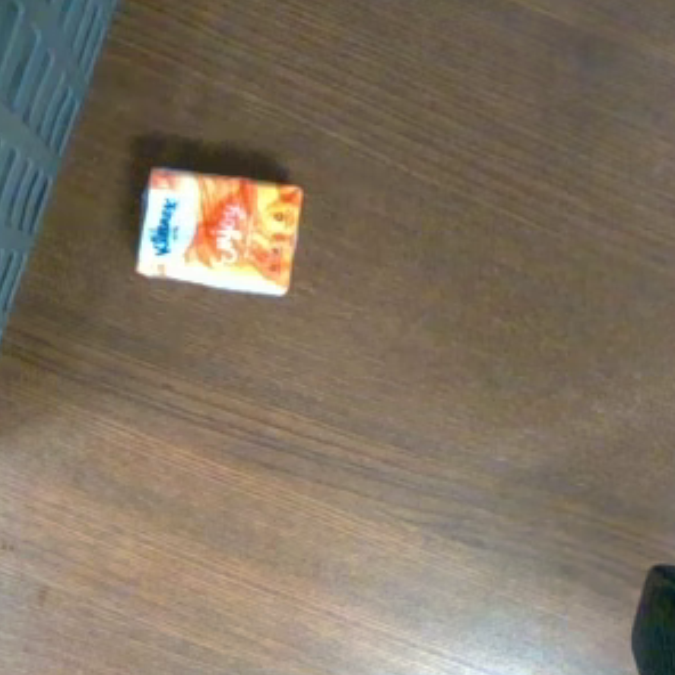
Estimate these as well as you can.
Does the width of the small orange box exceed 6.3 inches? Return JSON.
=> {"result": false}
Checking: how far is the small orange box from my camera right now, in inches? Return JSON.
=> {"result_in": 14.1}
